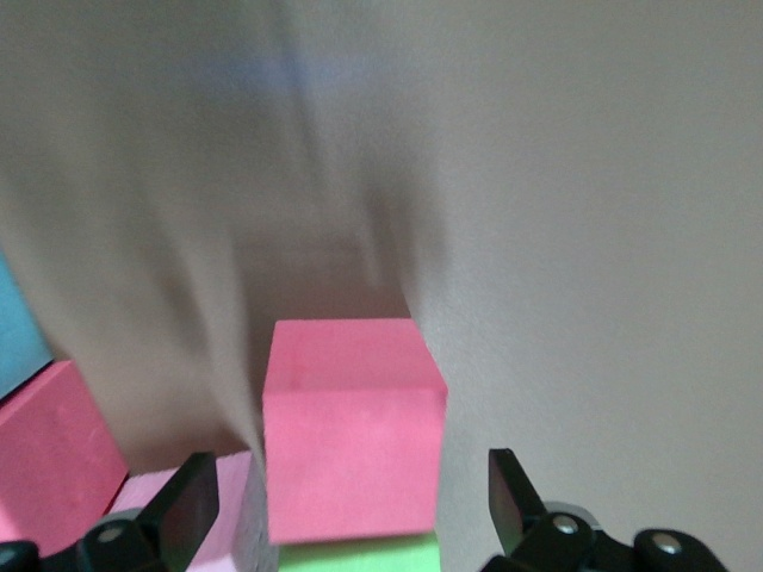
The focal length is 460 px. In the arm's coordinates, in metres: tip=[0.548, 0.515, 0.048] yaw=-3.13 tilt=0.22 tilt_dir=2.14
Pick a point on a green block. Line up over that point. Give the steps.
Green block: pixel (403, 553)
Going straight down, the gripper lands at: (353, 455)
Gap right in the picture: about 0.017 m
Gap up in the picture: about -0.038 m
Picture right, in the arm's axes = (cos(yaw), sin(yaw)) = (cos(-3.13), sin(-3.13)) = (-1.000, -0.012)
Picture up, in the arm's axes = (-sin(yaw), cos(yaw)) = (0.012, -1.000)
Move = gap right * picture right + gap up * picture up = 0.017 * (-1.000, -0.012) + (-0.038) * (0.012, -1.000) = (-0.017, 0.038) m
New position = tip + move = (0.548, 0.515) + (-0.017, 0.038) = (0.531, 0.553) m
Length of the move = sqrt((-0.017)^2 + 0.038^2) = 0.042 m
Lined up before the move (within 0.02 m)? 0.042 >= 0.02, so no
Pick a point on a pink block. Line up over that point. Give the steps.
Pink block: pixel (355, 392)
Going straight down, the gripper lands at: (353, 455)
Gap right in the picture: about 0.001 m
Gap up in the picture: about 0.030 m
Picture right, in the arm's axes = (cos(yaw), sin(yaw)) = (cos(-3.13), sin(-3.13)) = (-1.000, -0.012)
Picture up, in the arm's axes = (-sin(yaw), cos(yaw)) = (0.012, -1.000)
Move = gap right * picture right + gap up * picture up = 0.001 * (-1.000, -0.012) + 0.030 * (0.012, -1.000) = (-0.001, -0.030) m
New position = tip + move = (0.548, 0.515) + (-0.001, -0.030) = (0.547, 0.485) m
Length of the move = sqrt((-0.001)^2 + (-0.030)^2) = 0.030 m
Lined up before the move (within 0.02 m)? 0.030 >= 0.02, so no
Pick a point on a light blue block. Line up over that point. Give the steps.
Light blue block: pixel (25, 354)
Going straight down, the gripper lands at: (353, 455)
Gap right in the picture: about -0.125 m
Gap up in the picture: about 0.029 m
Picture right, in the arm's axes = (cos(yaw), sin(yaw)) = (cos(-3.13), sin(-3.13)) = (-1.000, -0.012)
Picture up, in the arm's axes = (-sin(yaw), cos(yaw)) = (0.012, -1.000)
Move = gap right * picture right + gap up * picture up = -0.125 * (-1.000, -0.012) + 0.029 * (0.012, -1.000) = (0.125, -0.028) m
New position = tip + move = (0.548, 0.515) + (0.125, -0.028) = (0.673, 0.487) m
Length of the move = sqrt(0.125^2 + (-0.028)^2) = 0.128 m
Lined up before the move (within 0.02 m)? 0.128 >= 0.02, so no
